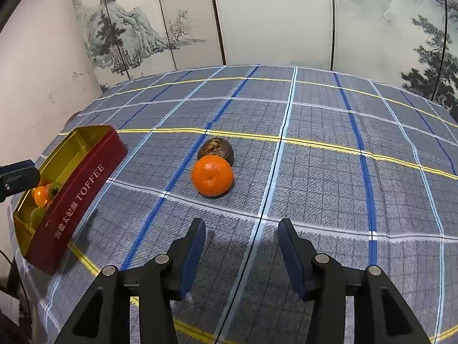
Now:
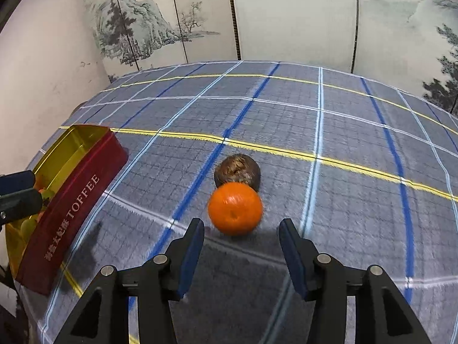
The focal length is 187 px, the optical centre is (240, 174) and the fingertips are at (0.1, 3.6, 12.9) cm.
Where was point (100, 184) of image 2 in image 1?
[105, 173]
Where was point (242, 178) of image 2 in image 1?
[217, 154]
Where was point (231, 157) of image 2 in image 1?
[210, 140]
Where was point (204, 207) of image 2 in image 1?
[190, 180]
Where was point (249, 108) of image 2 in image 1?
[228, 105]
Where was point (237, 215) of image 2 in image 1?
[212, 177]
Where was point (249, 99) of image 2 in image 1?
[229, 98]
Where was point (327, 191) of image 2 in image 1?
[289, 163]
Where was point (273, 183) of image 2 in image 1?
[244, 159]
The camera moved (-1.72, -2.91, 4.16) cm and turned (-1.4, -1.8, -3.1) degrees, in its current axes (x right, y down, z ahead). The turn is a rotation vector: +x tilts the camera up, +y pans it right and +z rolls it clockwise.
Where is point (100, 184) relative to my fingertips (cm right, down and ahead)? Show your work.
Same point in image 1: (105, 173)
Lens distortion: too large to triangulate
Depth by eye ≈ 17.5 cm
Right of the camera ≈ -16.5 cm
Down from the camera ≈ 1.2 cm
From the fingertips = (right, down, depth) − fingertips = (-16.5, 1.2, 17.5) − (0.1, 3.6, 12.9) = (-16.6, -2.4, 4.6) cm
If I closed now, would that point be between the fingertips? no
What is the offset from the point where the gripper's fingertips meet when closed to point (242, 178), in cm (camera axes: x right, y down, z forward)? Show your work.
Same point in image 1: (217, 154)
Lens distortion: small
Without the rotation = (217, 154) rotated by (1.4, 1.8, 3.1) degrees = (224, 148)
Parallax in y = 148 − 178 = -30 px
Pixels from centre = 148 − 174 = -26 px
Depth = (focal length × move down − pixels from centre × move ahead) ÷ parallax = (187 × (-2.91) − (-26) × 4.16) ÷ (-30) = (-544.17 − (-108.16)) ÷ (-30) = -436.01 ÷ (-30) = 14.5 cm
Right of the camera = (x − centre x) × depth ÷ focal length = (242 − 240) × 14.5 ÷ 187 = 0.2 cm
Down from the camera = (y − centre y) × depth ÷ focal length = (178 − 174) × 14.5 ÷ 187 = 0.3 cm
From the fingertips = (right, down, depth) − fingertips = (0.2, 0.3, 14.5) − (0.1, 3.6, 12.9) = (0.1, -3.3, 1.6) cm
If I closed now, would that point be between the fingertips? no
